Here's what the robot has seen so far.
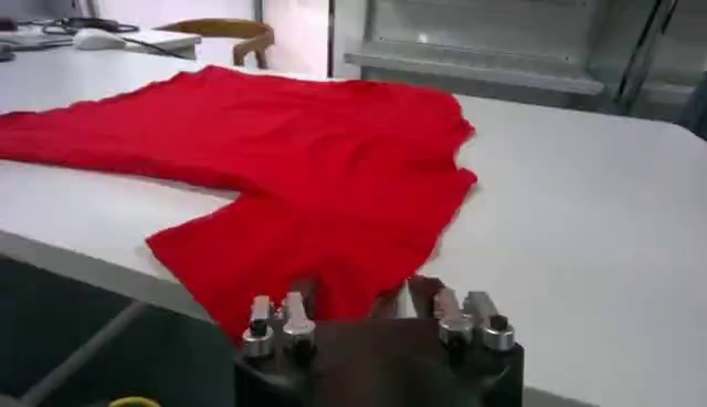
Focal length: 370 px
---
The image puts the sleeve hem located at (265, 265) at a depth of 9.3 in.
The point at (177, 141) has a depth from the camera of 14.7 in.
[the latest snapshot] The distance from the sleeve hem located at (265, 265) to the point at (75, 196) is 7.3 in.
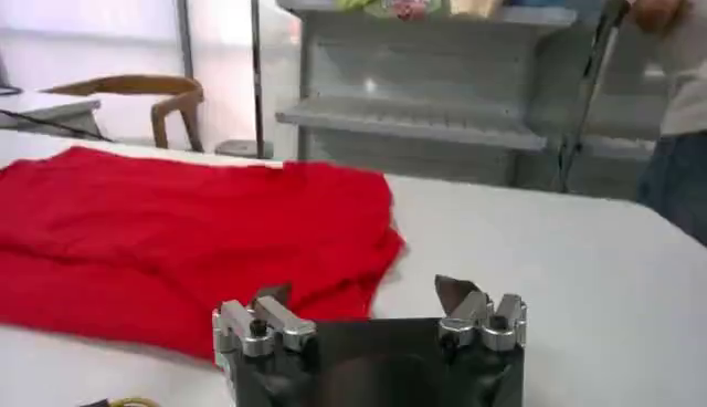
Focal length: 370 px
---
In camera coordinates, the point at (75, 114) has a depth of 36.6 in.
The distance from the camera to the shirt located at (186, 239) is 13.6 in.
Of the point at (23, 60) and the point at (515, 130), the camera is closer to the point at (515, 130).
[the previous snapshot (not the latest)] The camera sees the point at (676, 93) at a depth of 42.0 in.
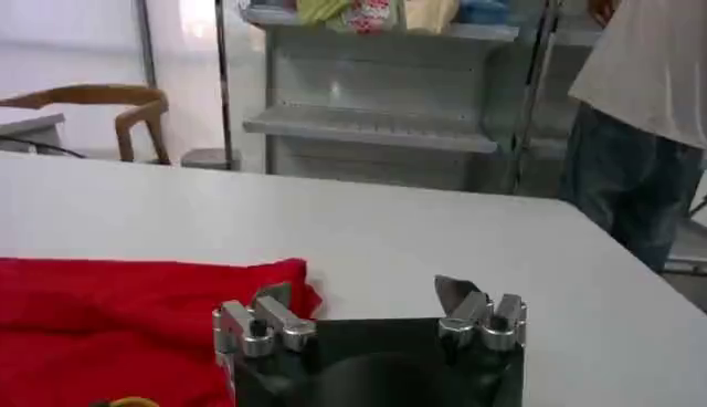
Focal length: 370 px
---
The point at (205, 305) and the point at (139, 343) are 2.2 in apart.
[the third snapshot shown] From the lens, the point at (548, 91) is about 44.0 in away.
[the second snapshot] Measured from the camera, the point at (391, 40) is 56.3 in away.
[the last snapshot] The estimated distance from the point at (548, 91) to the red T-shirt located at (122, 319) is 48.1 in.
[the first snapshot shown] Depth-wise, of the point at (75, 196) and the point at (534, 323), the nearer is the point at (534, 323).
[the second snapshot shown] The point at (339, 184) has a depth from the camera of 19.9 in.
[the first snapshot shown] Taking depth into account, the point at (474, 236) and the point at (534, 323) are 3.2 in apart.
